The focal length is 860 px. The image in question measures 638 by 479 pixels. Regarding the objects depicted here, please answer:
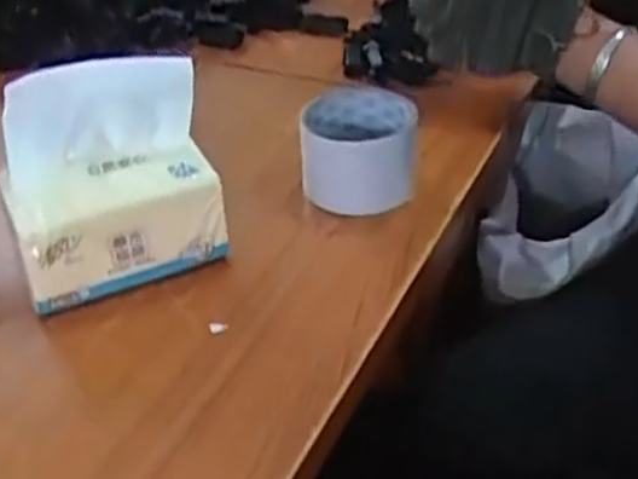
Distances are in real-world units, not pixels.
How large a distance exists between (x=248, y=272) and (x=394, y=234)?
0.104 m

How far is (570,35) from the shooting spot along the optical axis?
672 mm

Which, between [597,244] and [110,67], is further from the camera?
[597,244]

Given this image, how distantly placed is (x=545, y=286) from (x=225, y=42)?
0.393m

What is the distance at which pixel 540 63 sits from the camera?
0.696 meters

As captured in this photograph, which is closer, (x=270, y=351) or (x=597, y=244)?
(x=270, y=351)

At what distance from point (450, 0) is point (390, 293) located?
291 mm

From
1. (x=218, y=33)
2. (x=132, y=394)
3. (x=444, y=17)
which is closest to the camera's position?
(x=132, y=394)

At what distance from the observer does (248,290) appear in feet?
1.882

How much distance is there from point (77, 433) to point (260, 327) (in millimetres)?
135

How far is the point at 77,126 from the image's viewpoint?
0.545m

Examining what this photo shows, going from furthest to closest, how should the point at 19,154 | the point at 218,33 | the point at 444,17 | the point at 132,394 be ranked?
the point at 218,33, the point at 444,17, the point at 19,154, the point at 132,394

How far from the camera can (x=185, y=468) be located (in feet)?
1.491

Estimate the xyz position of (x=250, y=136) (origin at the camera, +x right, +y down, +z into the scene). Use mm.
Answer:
(-59, -89, 745)

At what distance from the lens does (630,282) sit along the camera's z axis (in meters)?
0.768

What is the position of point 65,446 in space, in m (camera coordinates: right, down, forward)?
(-0.136, 0.112, 0.460)

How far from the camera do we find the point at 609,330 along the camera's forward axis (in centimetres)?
78.5

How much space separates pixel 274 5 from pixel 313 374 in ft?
1.660

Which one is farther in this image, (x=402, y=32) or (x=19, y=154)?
(x=402, y=32)

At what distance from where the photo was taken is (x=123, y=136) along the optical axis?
1.813 ft

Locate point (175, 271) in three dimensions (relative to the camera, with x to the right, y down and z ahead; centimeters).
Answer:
(-9.5, 2.1, 57.1)

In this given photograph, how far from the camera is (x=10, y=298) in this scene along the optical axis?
576 mm
